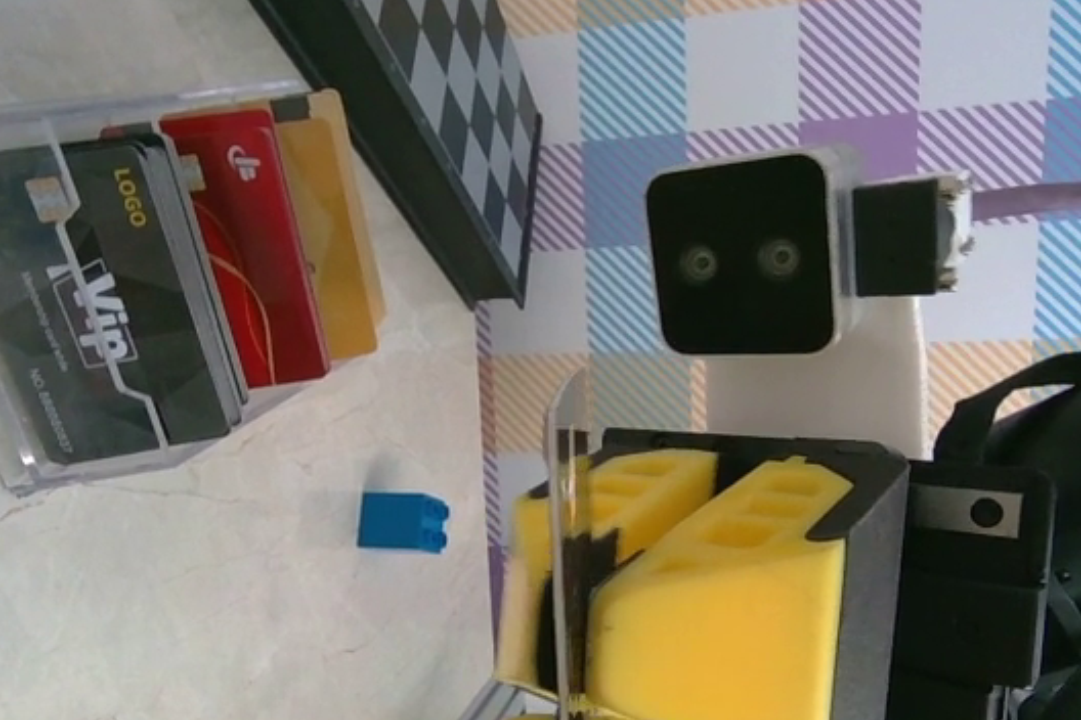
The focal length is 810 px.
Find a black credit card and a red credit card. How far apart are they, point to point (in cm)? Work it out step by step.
Black credit card: at (82, 369), depth ≈ 23.4 cm
Red credit card: at (238, 189), depth ≈ 25.9 cm
Difference across the image ≈ 7.1 cm
Depth difference = 25.9 - 23.4 = 2.5 cm
Total distance = sqrt(difference across the image^2 + depth difference^2) = sqrt(7.1^2 + 2.5^2) = 7.5 cm
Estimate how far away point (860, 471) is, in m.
0.141
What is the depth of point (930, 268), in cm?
16.2
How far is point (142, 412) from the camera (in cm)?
24.1
